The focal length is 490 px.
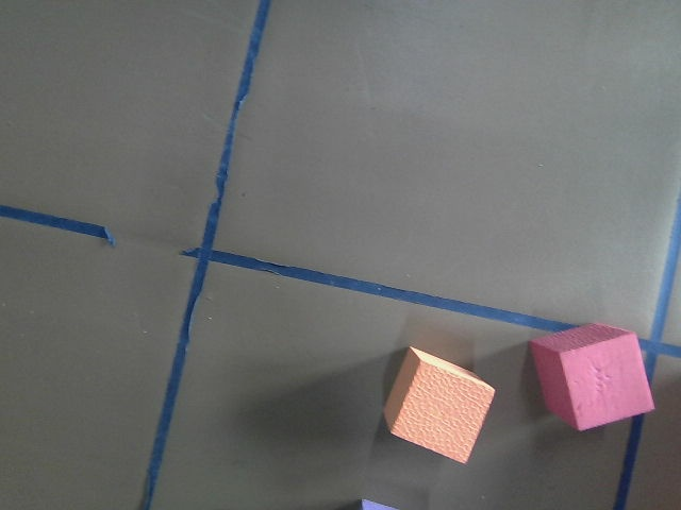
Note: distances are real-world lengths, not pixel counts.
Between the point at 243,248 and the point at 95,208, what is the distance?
0.133 m

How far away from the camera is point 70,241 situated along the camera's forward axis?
425mm

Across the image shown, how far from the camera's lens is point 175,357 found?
0.423m

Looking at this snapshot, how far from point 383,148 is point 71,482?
394 mm

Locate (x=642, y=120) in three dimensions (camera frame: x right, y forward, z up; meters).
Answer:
(0.264, 0.431, 0.117)

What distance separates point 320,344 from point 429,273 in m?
0.112

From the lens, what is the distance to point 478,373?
42.5 cm

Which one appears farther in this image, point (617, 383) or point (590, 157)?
point (590, 157)

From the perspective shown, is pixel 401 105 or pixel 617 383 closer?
pixel 617 383

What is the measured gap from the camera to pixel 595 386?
368 millimetres

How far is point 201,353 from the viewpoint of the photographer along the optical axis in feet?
1.390

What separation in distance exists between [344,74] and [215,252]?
191 mm

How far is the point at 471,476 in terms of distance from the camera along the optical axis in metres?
0.423

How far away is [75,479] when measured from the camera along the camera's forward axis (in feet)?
1.379

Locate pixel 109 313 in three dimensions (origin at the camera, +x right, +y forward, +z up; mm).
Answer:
(-201, 424, -52)

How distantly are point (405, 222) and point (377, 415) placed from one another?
0.169 meters

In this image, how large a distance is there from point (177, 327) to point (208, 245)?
75mm

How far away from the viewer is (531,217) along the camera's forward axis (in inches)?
16.87

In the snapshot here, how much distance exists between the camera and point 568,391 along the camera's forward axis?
0.370 metres

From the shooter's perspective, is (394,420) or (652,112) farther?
(652,112)

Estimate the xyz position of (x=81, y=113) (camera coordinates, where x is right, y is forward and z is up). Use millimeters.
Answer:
(-227, 428, 122)
